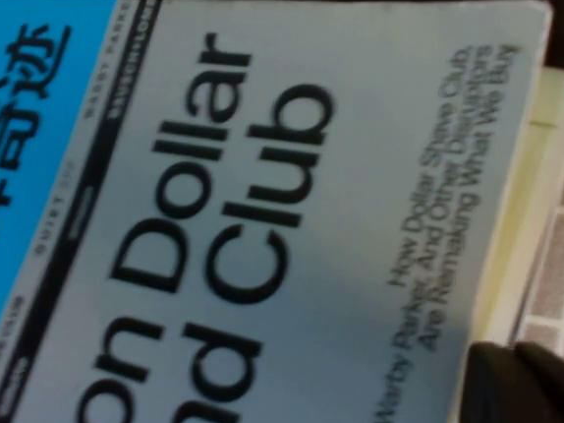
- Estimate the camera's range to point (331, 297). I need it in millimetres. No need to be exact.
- 136mm
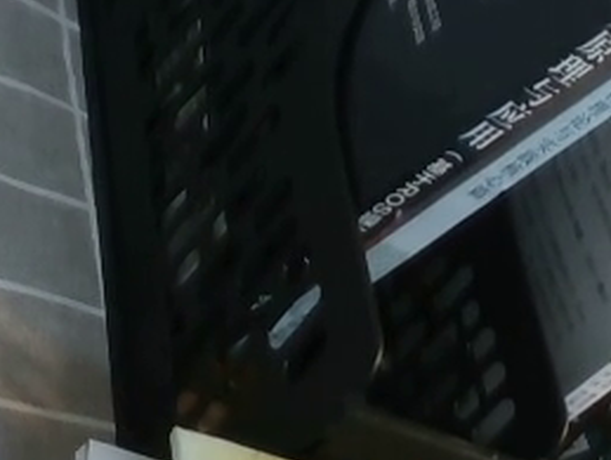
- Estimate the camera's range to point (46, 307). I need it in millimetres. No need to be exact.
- 433mm
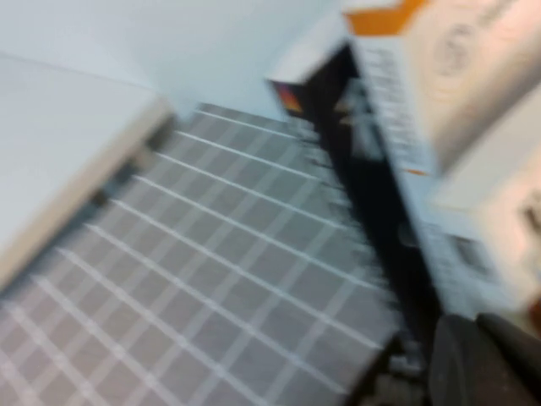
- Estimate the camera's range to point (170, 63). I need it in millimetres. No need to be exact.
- 627mm
